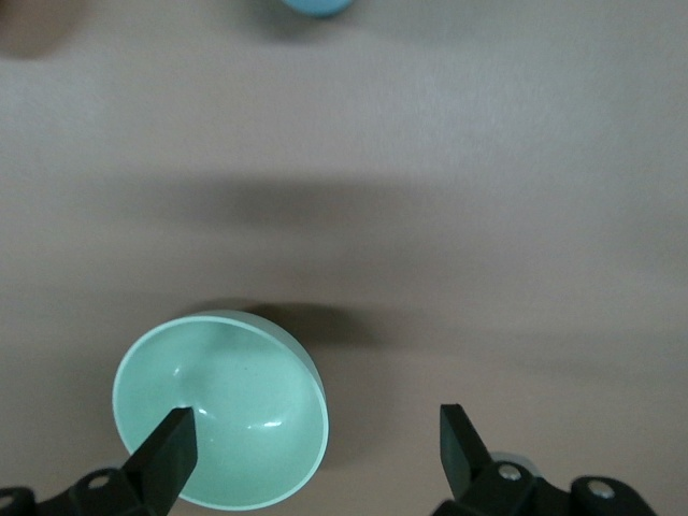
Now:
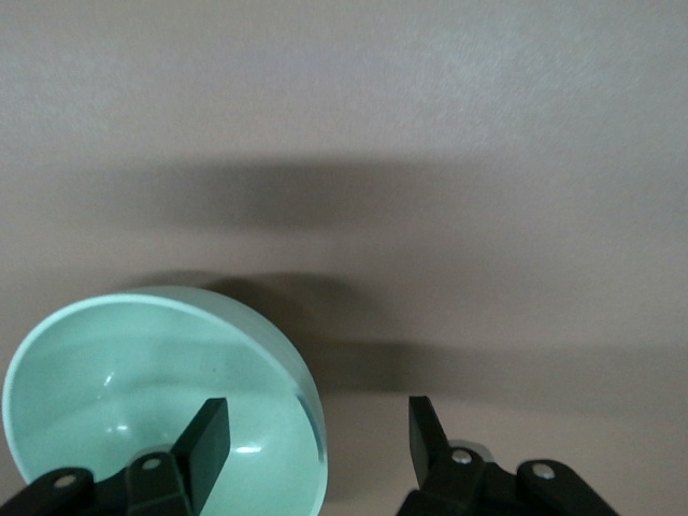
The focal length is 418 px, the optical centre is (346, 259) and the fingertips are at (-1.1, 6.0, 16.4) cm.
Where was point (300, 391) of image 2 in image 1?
[310, 383]
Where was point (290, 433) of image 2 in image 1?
[299, 415]
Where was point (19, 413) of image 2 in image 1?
[122, 400]
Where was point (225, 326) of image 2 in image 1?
[259, 332]
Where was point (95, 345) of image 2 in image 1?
[168, 351]
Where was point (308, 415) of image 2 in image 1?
[315, 402]
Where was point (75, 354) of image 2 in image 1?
[156, 358]
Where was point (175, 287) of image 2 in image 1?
[224, 310]
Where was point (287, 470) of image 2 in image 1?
[294, 442]
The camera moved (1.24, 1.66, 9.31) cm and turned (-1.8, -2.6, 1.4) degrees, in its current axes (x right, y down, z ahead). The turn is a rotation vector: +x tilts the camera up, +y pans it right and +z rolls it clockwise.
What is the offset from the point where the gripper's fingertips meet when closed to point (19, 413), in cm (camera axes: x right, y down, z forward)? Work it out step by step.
Match in image 1: (122, 400)
Lens distortion: small
Corrected for the turn = (122, 400) rotated by (1.8, 2.6, -1.4) degrees = (151, 388)
Shift in x = 151 - 19 = 132 px
Pixels from centre = 151 - 346 = -195 px
Depth = (focal length · move right - pixels from centre · move ahead) / shift = (418 · 1.24 - (-195) · 9.31) / 132 = (518.32 - (-1815.45)) / 132 = 2333.77 / 132 = 17.7 cm
Right of the camera ≈ -14.0 cm
Down from the camera ≈ 6.6 cm
Offset = (right, down, depth) - fingertips = (-14.0, 6.6, 17.7) - (-1.1, 6.0, 16.4) = (-12.9, 0.6, 1.3) cm
If I closed now, would that point be between the fingertips? no
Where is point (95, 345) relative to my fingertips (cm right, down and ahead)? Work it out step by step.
Match in image 1: (168, 351)
Lens distortion: small
Corrected for the turn = (168, 351) rotated by (1.8, 2.6, -1.4) degrees = (193, 340)
Shift in x = 193 - 95 = 98 px
Pixels from centre = 193 - 346 = -153 px
Depth = (focal length · move right - pixels from centre · move ahead) / shift = (418 · 1.24 - (-153) · 9.31) / 98 = (518.32 - (-1424.43)) / 98 = 1942.75 / 98 = 19.8 cm
Right of the camera ≈ -12.1 cm
Down from the camera ≈ 4.1 cm
Offset = (right, down, depth) - fingertips = (-12.1, 4.1, 19.8) - (-1.1, 6.0, 16.4) = (-11.0, -1.9, 3.4) cm
If I closed now, would that point be between the fingertips? no
